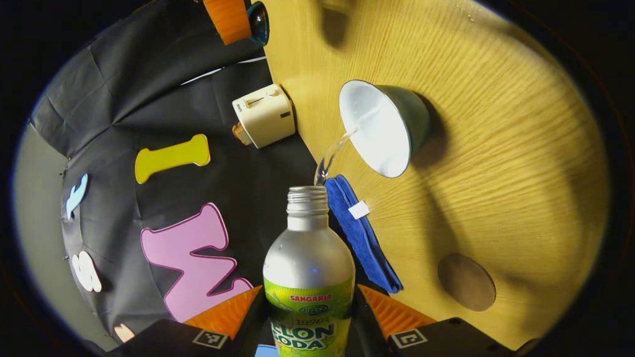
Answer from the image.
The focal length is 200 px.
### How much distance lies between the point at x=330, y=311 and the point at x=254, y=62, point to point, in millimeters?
960

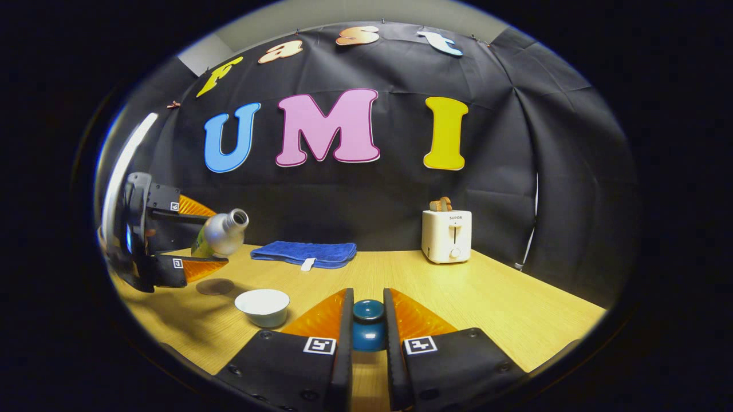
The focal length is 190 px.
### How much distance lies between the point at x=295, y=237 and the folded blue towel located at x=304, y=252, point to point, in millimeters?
127

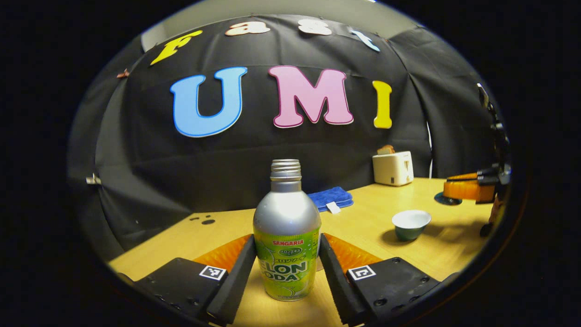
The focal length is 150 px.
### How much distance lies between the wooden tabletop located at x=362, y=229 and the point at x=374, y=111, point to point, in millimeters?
635

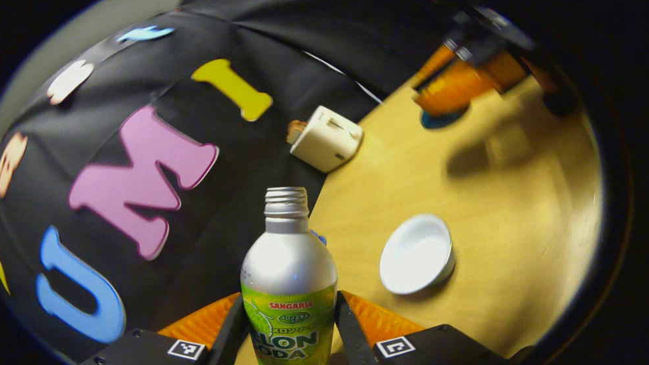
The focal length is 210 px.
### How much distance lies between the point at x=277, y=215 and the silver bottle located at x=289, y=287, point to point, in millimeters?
44

